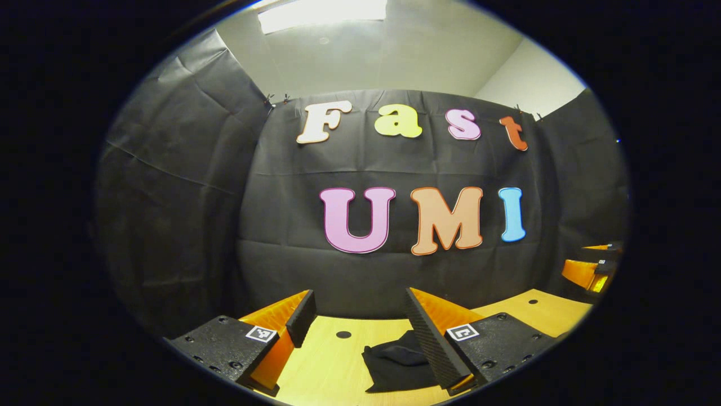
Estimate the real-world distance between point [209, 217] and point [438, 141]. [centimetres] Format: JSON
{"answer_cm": 104.0}

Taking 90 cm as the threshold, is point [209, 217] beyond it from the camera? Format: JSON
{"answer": false}

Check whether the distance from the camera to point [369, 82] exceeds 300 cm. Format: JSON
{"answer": false}

